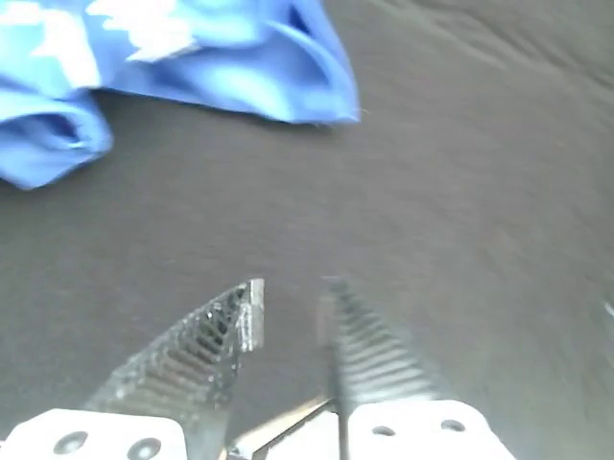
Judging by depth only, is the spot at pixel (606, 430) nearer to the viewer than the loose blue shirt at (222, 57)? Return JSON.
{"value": false}
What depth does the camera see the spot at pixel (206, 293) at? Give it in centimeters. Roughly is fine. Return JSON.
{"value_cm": 25}
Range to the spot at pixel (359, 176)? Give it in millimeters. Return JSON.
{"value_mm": 225}
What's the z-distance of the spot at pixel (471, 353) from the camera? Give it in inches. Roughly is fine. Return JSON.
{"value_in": 10}
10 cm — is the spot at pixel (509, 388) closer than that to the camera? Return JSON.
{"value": false}
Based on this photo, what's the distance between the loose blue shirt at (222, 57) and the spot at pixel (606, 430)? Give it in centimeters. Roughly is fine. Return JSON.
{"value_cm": 31}
